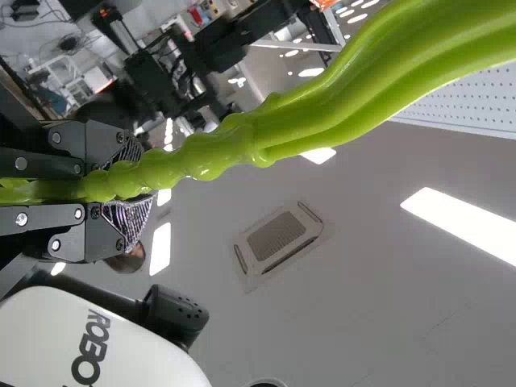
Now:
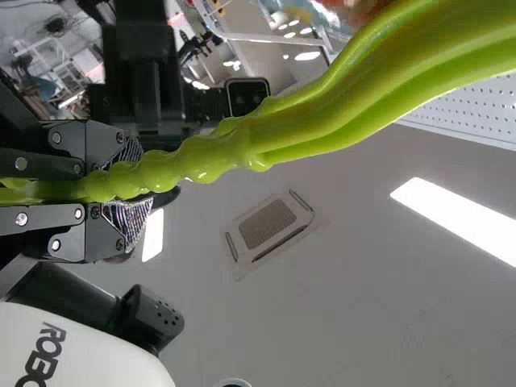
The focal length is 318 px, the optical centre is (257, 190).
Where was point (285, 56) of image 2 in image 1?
[290, 73]
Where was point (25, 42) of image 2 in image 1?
[39, 60]
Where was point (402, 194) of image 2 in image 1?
[413, 204]
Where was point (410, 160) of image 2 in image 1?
[419, 171]
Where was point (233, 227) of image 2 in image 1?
[241, 240]
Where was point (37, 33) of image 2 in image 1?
[51, 51]
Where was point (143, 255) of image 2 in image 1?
[151, 269]
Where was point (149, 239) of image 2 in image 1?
[156, 254]
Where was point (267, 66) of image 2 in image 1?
[271, 83]
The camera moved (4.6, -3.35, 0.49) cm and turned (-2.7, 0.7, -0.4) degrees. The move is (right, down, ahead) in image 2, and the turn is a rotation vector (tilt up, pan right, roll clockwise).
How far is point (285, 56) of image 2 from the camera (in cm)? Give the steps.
Match in image 1: (290, 73)
Lens distortion: small
Corrected for the turn = (290, 73) rotated by (2.7, -0.7, 0.4) degrees = (288, 56)
Shift in x = 288 - 285 = 3 px, too small to triangulate
Depth by eye ~ 619.1 cm
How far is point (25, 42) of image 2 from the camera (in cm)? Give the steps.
Match in image 1: (39, 60)
Lens distortion: small
Corrected for the turn = (39, 60) rotated by (2.7, -0.7, 0.4) degrees = (30, 39)
Shift in x = 30 - 25 = 5 px, too small to triangulate
Depth by eye ~ 354.5 cm
